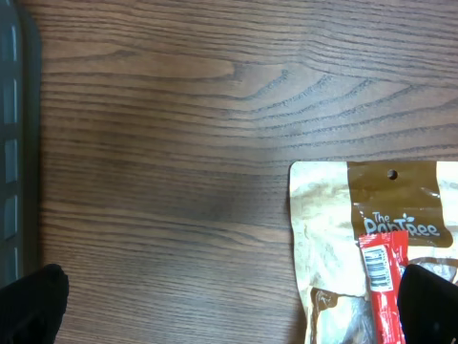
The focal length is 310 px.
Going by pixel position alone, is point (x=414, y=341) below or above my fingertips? below
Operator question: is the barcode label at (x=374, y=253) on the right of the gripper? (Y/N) Y
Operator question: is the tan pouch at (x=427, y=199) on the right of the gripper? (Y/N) Y
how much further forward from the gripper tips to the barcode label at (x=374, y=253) about 4.0 in
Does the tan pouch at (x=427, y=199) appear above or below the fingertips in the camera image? above
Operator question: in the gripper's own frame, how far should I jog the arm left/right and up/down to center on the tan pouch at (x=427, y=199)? 6.1 in right, 2.0 in down
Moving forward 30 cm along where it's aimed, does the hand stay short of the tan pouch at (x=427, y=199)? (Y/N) N
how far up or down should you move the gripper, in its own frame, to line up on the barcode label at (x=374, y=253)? 3.0 in down
